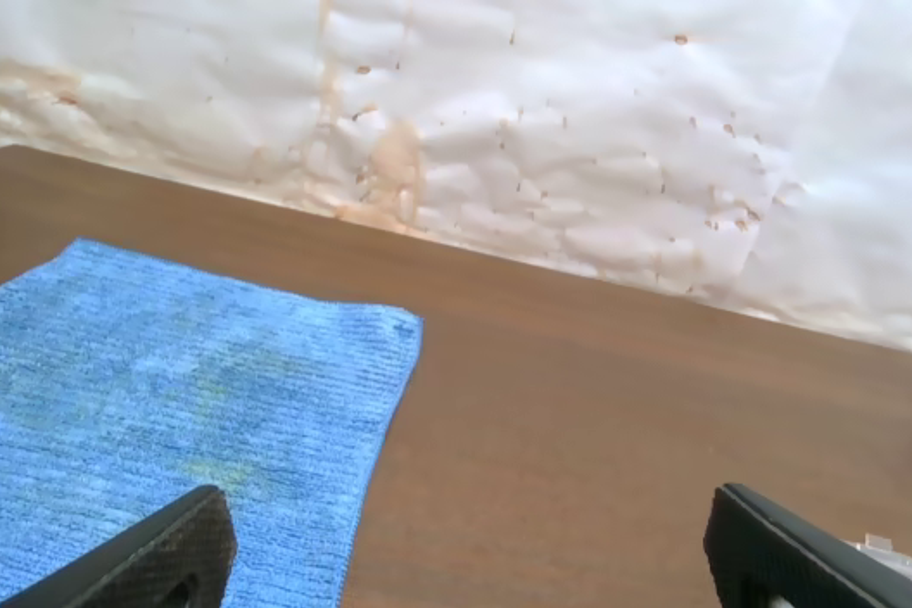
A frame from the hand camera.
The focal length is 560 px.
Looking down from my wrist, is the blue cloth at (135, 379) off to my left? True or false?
True
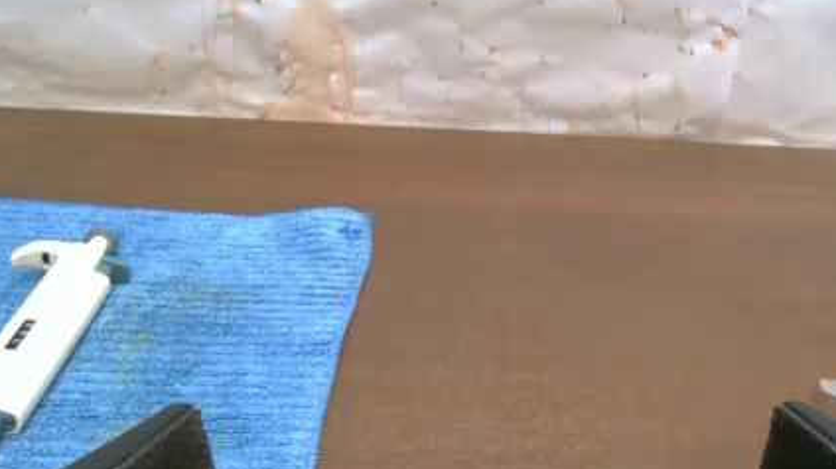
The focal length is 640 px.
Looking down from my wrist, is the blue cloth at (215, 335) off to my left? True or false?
True
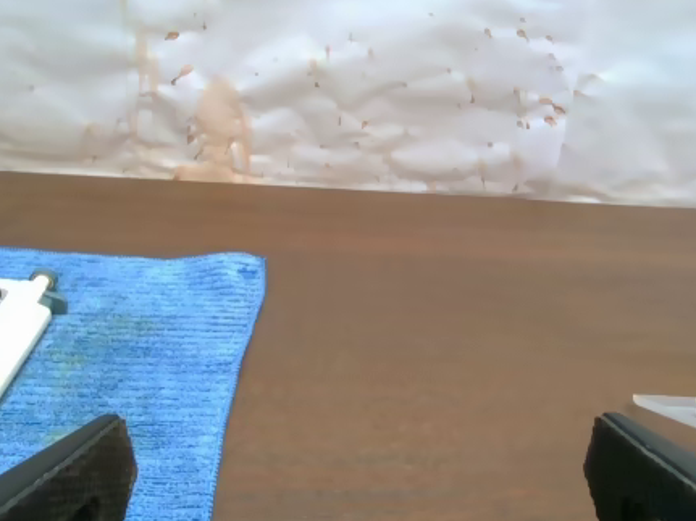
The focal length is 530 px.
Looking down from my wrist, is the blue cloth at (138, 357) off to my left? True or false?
True
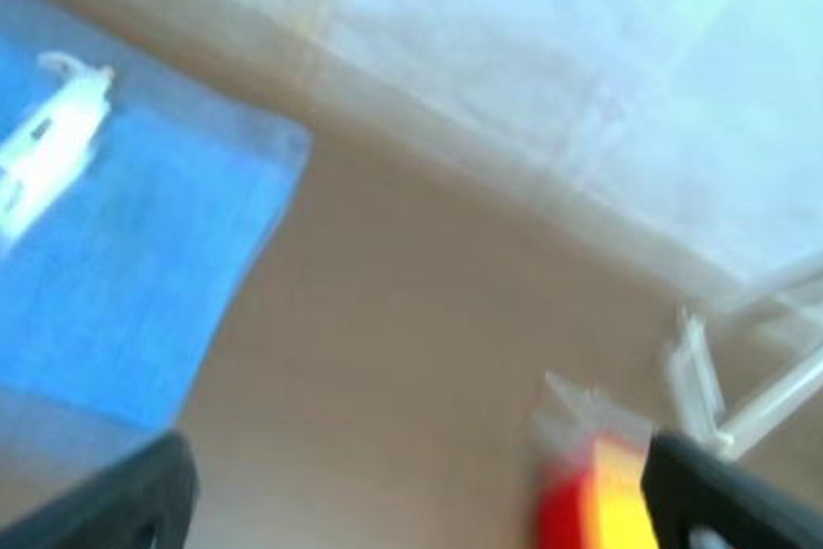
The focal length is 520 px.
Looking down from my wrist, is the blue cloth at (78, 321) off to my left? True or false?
True
